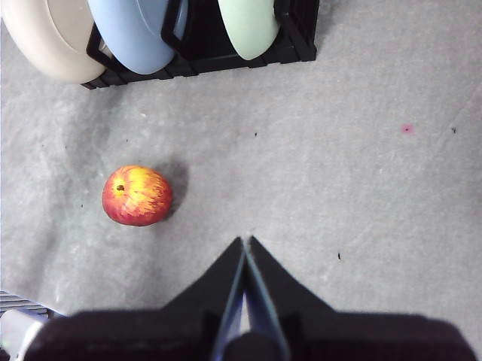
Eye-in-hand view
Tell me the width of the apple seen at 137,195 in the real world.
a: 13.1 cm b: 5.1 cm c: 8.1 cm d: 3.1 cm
c
